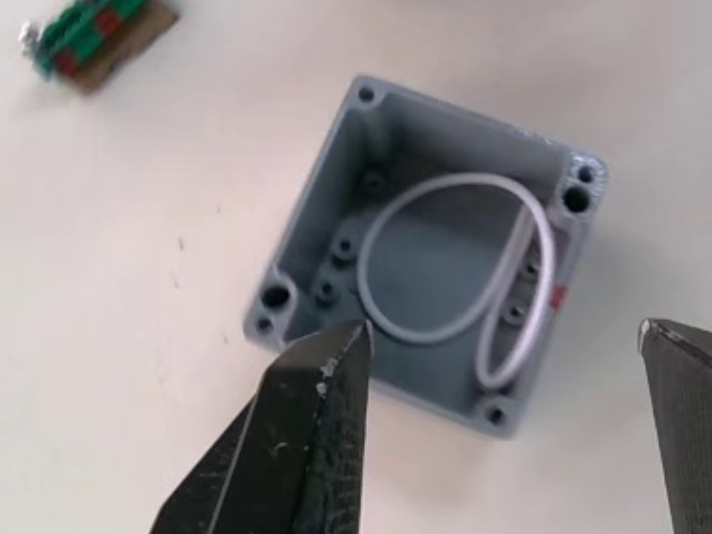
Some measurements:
From the camera's point of view, is the spot at 397,94 or the spot at 665,37 farther away? the spot at 665,37
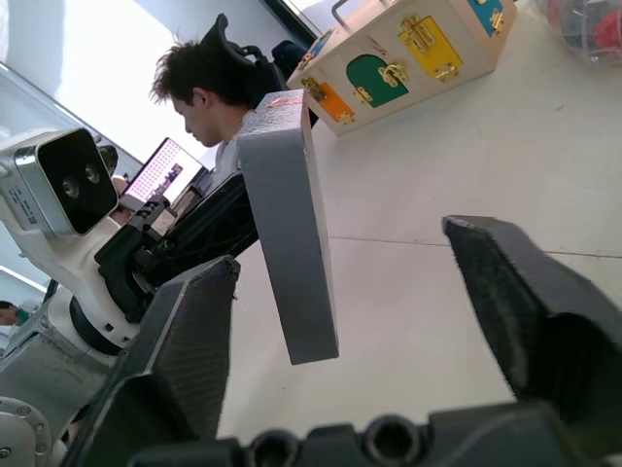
From the camera's point of view, is the spot at 607,195 or the spot at 56,371 farther away? the spot at 607,195
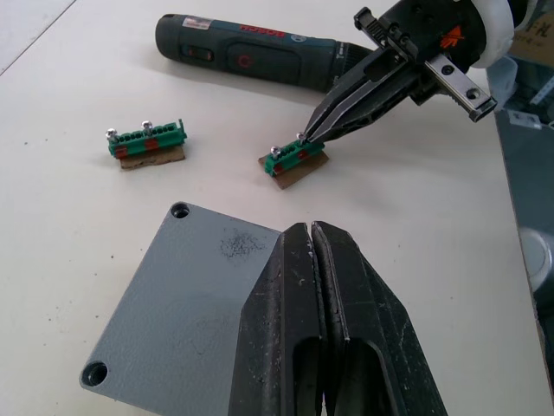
From the camera's point of view, is the spot at 499,168 or the spot at 298,288 farther away? the spot at 499,168
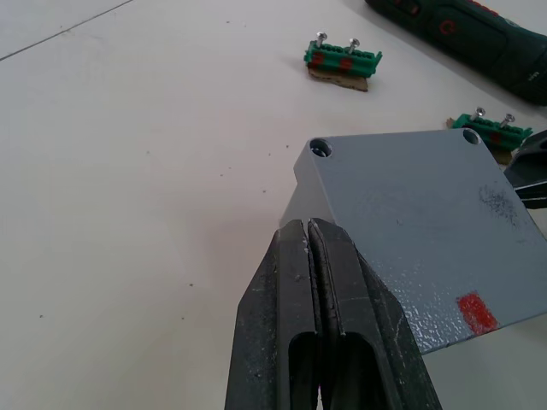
From the camera's point of view, is the spot at 186,281 or the spot at 73,71 farther away? the spot at 73,71
